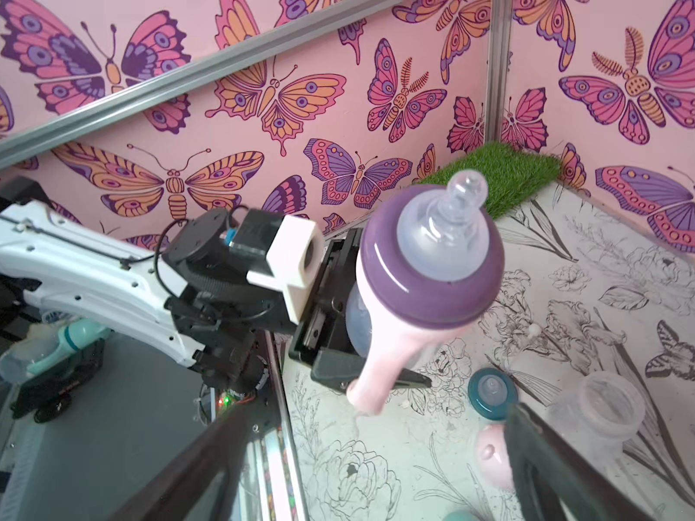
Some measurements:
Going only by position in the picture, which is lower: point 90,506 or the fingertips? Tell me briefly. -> Point 90,506 is lower in the picture.
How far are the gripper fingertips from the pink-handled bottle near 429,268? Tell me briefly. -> Distance is 5.2 centimeters.
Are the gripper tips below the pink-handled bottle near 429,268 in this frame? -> Yes.
